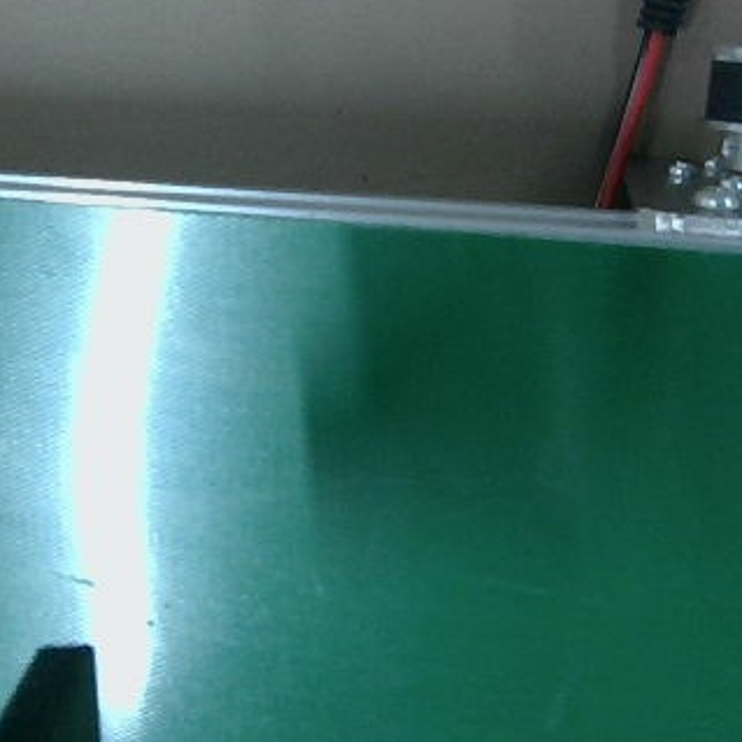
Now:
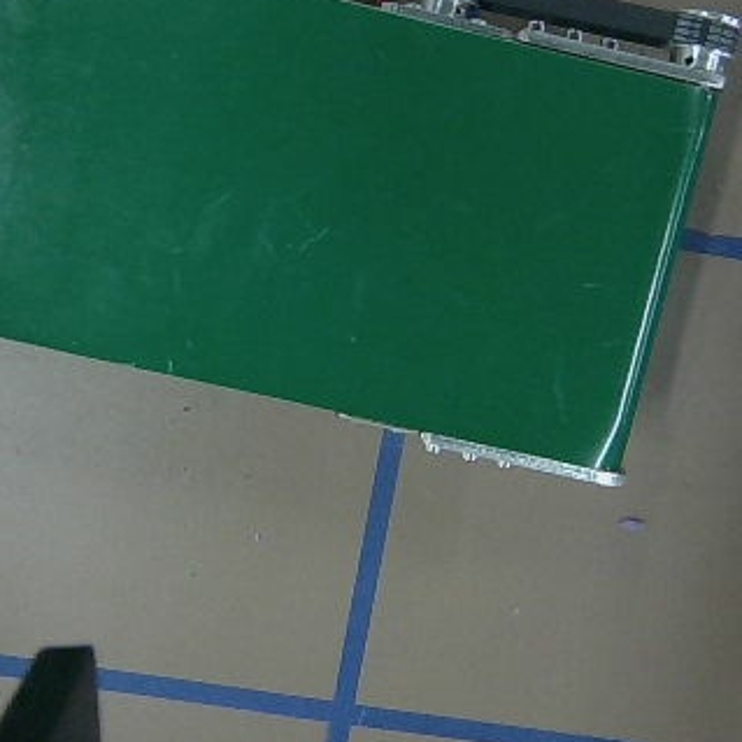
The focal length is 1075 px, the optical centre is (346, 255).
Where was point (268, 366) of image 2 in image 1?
out of view
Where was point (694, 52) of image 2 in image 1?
out of view
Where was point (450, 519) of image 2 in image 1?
out of view
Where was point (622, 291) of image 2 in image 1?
out of view
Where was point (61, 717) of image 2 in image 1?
on the gripper
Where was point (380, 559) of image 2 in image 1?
out of view
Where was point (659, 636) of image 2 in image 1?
out of view
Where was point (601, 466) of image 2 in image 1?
out of view
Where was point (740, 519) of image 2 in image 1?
out of view
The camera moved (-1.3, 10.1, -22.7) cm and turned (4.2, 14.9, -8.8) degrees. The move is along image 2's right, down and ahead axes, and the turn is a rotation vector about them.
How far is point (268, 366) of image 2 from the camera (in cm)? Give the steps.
In image 1: out of view, so can't triangulate
Depth by eye ≈ 40.0 cm
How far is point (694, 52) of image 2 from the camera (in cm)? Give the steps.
In image 1: out of view, so can't triangulate
Depth by eye ≈ 39.7 cm
